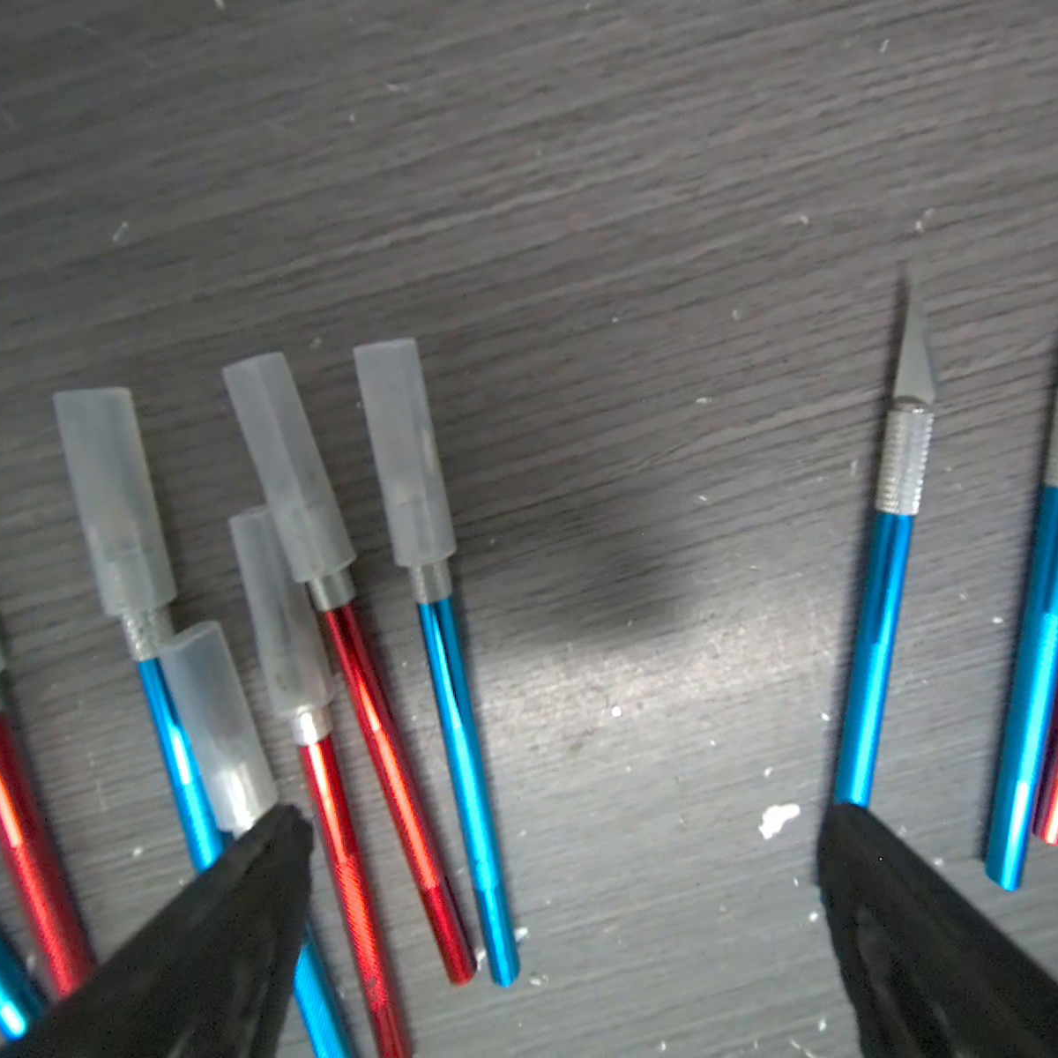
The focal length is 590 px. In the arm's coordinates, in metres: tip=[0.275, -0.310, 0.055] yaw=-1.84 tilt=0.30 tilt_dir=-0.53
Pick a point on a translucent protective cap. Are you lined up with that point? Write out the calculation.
Translucent protective cap: at (93, 413)
Where the gripper would land: (537, 716)
Offset right in the image ≈ -0.081 m
Offset up in the image ≈ 0.064 m
Image right, in the arm's axes = (cos(yaw), sin(yaw)) = (cos(-1.84), sin(-1.84)) = (-0.266, -0.964)
Image up, in the arm's axes = (-sin(yaw), cos(yaw)) = (0.964, -0.266)
Move = offset right · image right + offset up · image up = -0.081 · (-0.266, -0.964) + 0.064 · (0.964, -0.266) = (0.083, 0.061) m
New position = tip + move = (0.275, -0.310) + (0.083, 0.061) = (0.358, -0.249) m
Distance to move = √(0.083² + 0.061²) = 0.103 m
Lined up (within 0.02 m)? 0.103 ≥ 0.02, so no
